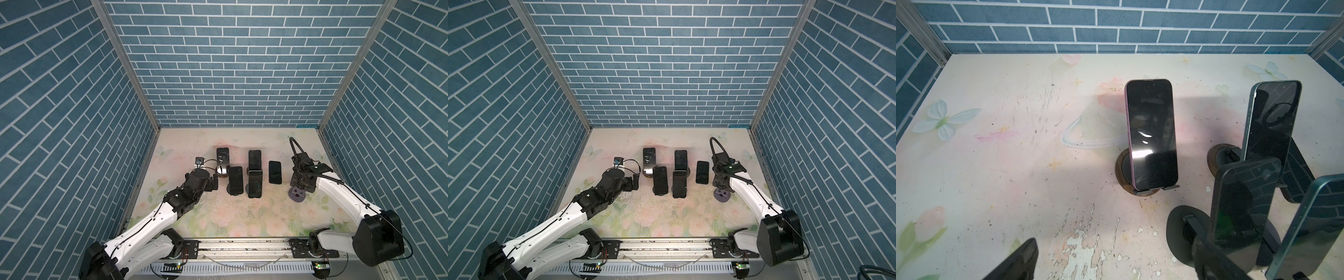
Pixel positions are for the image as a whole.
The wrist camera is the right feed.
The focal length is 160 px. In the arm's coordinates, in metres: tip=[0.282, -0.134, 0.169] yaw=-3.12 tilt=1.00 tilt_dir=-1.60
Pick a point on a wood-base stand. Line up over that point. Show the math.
Wood-base stand: at (1121, 167)
Spot straight below the gripper: (1103, 249)
Error right in the image ≈ 0.030 m
Error up in the image ≈ 0.122 m
Image right, in the arm's axes = (cos(yaw), sin(yaw)) = (cos(-3.12), sin(-3.12)) = (-1.000, -0.022)
Image up, in the arm's axes = (-sin(yaw), cos(yaw)) = (0.022, -1.000)
Move = error right · image right + error up · image up = 0.030 · (-1.000, -0.022) + 0.122 · (0.022, -1.000) = (-0.027, -0.123) m
New position = tip + move = (0.282, -0.134) + (-0.027, -0.123) = (0.255, -0.257) m
Distance to move = √((-0.027)² + (-0.123)²) = 0.126 m
Lined up to begin with (within 0.02 m)? 0.126 ≥ 0.02, so no
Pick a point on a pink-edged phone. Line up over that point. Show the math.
Pink-edged phone: at (1150, 135)
Spot straight below the gripper: (1103, 249)
Error right in the image ≈ 0.061 m
Error up in the image ≈ 0.131 m
Image right, in the arm's axes = (cos(yaw), sin(yaw)) = (cos(-3.12), sin(-3.12)) = (-1.000, -0.022)
Image up, in the arm's axes = (-sin(yaw), cos(yaw)) = (0.022, -1.000)
Move = error right · image right + error up · image up = 0.061 · (-1.000, -0.022) + 0.131 · (0.022, -1.000) = (-0.058, -0.132) m
New position = tip + move = (0.282, -0.134) + (-0.058, -0.132) = (0.224, -0.266) m
Distance to move = √((-0.058)² + (-0.132)²) = 0.144 m
Lined up to begin with (within 0.02 m)? 0.144 ≥ 0.02, so no
